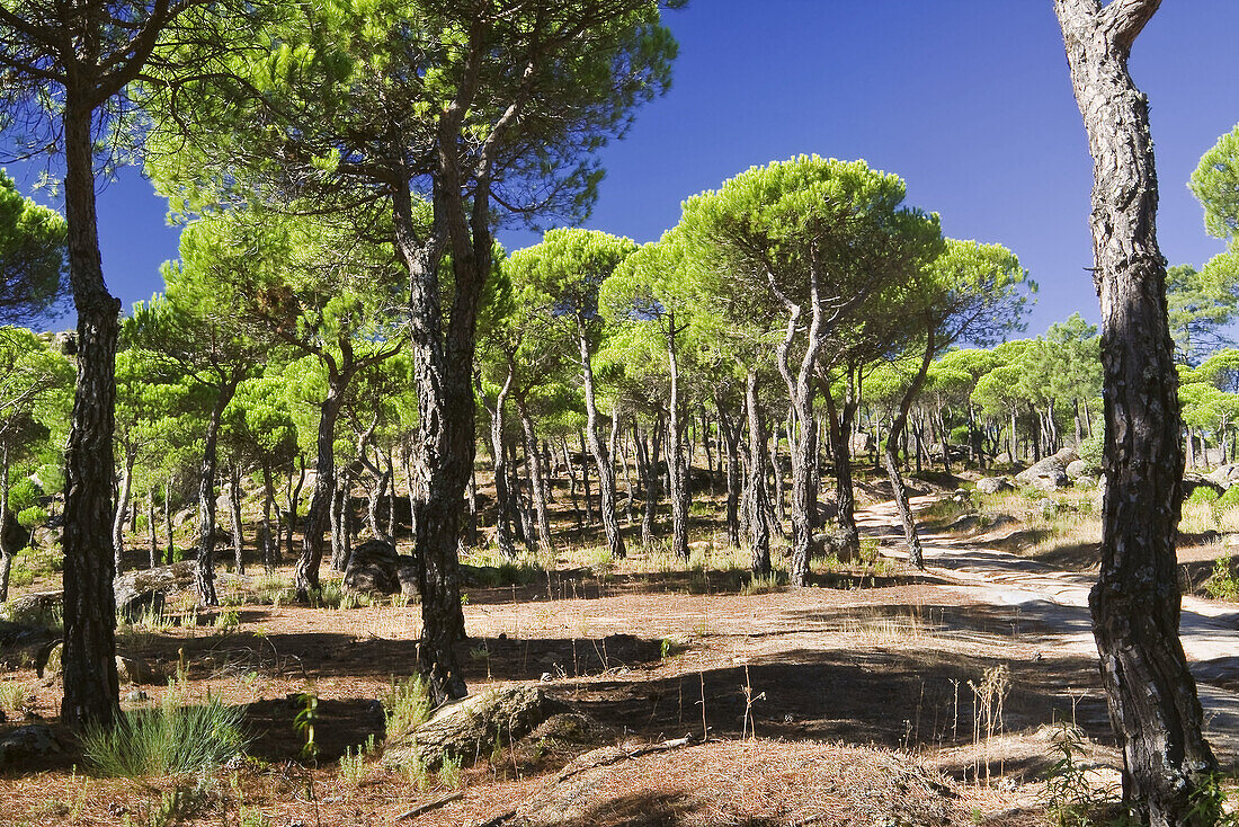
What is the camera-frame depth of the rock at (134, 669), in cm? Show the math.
Edge pixels: (117, 670), (152, 670)
Physical size across the line of sight ~ 32.6 cm
Size in the image = 152 - 117 = 35 px
Focal length ~ 690 px
Distance from the camera = focal length * physical size / size in the image = 690 * 32.6 / 35 = 642.7 cm
